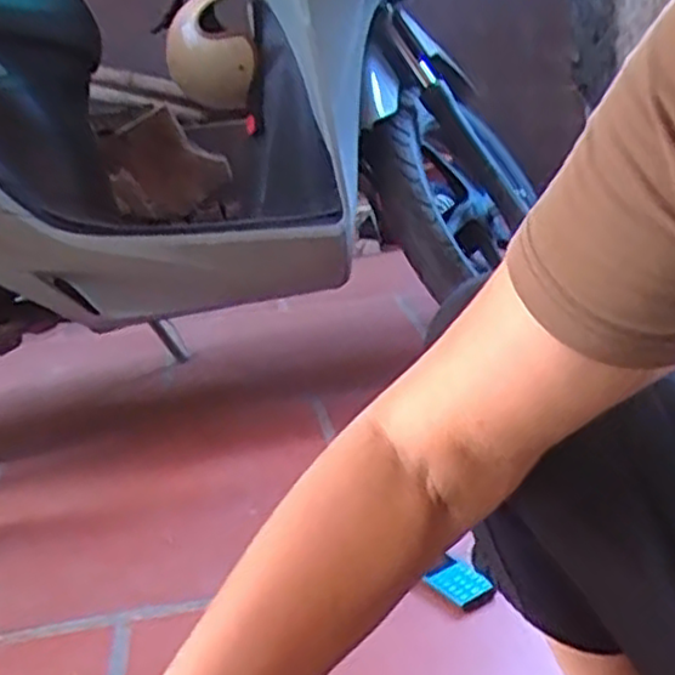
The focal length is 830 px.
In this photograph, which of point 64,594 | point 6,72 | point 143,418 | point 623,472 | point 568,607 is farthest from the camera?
point 143,418

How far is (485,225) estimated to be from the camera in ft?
4.915

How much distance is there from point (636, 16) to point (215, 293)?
1.818m

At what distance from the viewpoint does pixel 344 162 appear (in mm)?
1257

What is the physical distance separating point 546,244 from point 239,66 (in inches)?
41.64

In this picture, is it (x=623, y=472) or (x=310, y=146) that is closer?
(x=623, y=472)

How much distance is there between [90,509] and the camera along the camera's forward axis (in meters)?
1.171

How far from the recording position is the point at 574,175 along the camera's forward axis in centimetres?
30.6

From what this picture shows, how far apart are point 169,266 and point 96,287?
0.107 m

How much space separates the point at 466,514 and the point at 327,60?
0.983 meters

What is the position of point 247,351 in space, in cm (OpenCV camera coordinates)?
(-19.6, 3.0, 178.8)

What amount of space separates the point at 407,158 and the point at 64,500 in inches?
29.06

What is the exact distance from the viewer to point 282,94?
1316 millimetres

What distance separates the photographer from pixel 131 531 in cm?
110.5

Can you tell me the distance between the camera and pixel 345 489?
365 millimetres

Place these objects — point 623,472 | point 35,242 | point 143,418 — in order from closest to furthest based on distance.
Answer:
point 623,472 < point 35,242 < point 143,418

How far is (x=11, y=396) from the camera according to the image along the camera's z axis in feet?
5.239

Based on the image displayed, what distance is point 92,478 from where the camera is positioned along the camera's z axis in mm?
1252

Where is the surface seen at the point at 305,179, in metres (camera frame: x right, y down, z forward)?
(-0.049, -0.242, 1.254)

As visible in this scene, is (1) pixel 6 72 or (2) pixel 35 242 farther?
(1) pixel 6 72

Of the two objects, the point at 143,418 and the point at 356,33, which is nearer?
the point at 356,33

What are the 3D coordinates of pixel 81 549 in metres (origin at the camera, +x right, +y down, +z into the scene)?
(-0.335, 0.278, 1.082)

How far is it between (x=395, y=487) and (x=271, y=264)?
882mm
